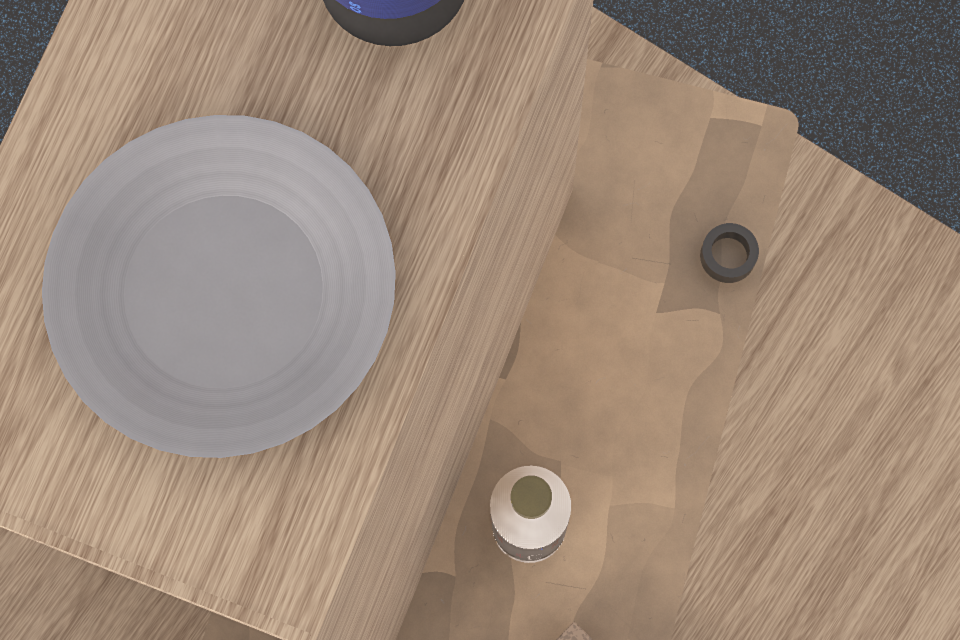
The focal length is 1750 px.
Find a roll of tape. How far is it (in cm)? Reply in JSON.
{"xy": [737, 235], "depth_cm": 147.4}
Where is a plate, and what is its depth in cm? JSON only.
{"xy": [218, 286], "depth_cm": 97.3}
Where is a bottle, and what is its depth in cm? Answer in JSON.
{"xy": [530, 513], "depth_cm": 125.5}
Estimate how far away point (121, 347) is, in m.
0.962
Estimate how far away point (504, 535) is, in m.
1.305
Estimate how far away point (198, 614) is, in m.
1.423
